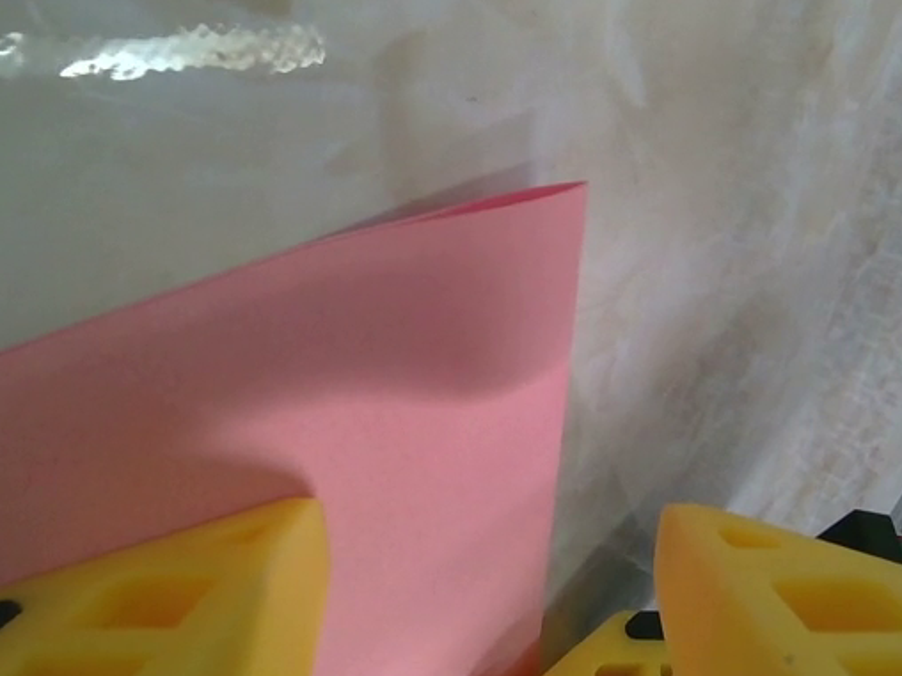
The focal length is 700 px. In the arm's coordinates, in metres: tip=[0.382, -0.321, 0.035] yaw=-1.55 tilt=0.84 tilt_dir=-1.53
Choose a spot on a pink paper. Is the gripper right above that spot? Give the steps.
Pink paper: pixel (377, 371)
Going straight down, the gripper lands at: (410, 478)
Offset right in the picture ≈ -0.004 m
Offset up in the picture ≈ 0.021 m
Picture right, in the arm's axes = (cos(yaw), sin(yaw)) = (cos(-1.55), sin(-1.55)) = (0.021, -1.000)
Picture up, in the arm's axes = (-sin(yaw), cos(yaw)) = (1.000, 0.021)
Move = offset right · picture right + offset up · picture up = -0.004 · (0.021, -1.000) + 0.021 · (1.000, 0.021) = (0.021, 0.004) m
Target = tip + move = (0.382, -0.321) + (0.021, 0.004) = (0.403, -0.317) m
Distance to move = √(0.021² + 0.004²) = 0.021 m
Lined up (within 0.02 m)? 0.021 ≥ 0.02, so no
